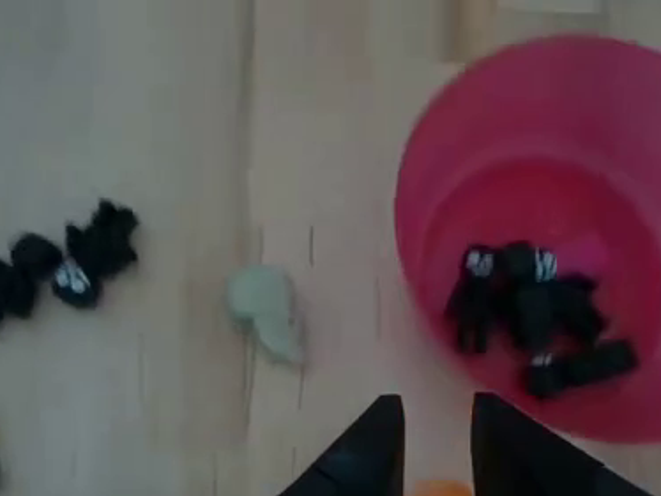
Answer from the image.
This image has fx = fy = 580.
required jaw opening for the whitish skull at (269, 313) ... 1.8 cm.
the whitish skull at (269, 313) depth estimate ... 17.1 cm.
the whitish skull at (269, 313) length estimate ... 2.9 cm.
